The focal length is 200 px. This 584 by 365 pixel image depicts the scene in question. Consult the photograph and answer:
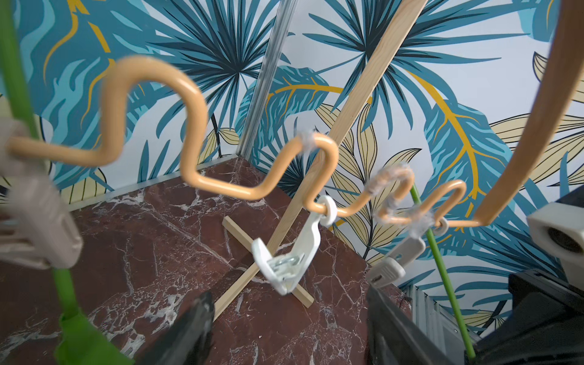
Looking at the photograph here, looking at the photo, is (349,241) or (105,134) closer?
(105,134)

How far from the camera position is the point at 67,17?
0.284m

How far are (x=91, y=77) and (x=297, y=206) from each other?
15.81 inches

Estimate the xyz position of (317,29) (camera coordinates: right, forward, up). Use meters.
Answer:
(0.072, 0.564, 0.395)

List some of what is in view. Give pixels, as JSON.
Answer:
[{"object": "clothes hanger", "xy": [545, 126]}]

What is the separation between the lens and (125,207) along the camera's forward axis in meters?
0.436

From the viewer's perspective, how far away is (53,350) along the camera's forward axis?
0.859 ft

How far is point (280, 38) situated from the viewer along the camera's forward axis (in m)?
0.607

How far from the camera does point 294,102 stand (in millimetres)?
661

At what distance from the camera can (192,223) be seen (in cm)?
48.0

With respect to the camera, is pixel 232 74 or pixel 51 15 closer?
pixel 51 15

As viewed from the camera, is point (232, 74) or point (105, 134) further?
point (232, 74)

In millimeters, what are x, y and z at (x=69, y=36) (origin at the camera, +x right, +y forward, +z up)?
(-320, 295, 197)

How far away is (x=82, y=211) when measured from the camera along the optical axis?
39.6 centimetres

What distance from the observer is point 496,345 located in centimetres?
15.2

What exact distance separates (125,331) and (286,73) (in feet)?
2.199

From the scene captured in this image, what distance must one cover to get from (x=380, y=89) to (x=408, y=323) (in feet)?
1.848

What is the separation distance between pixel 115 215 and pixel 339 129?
1.531ft
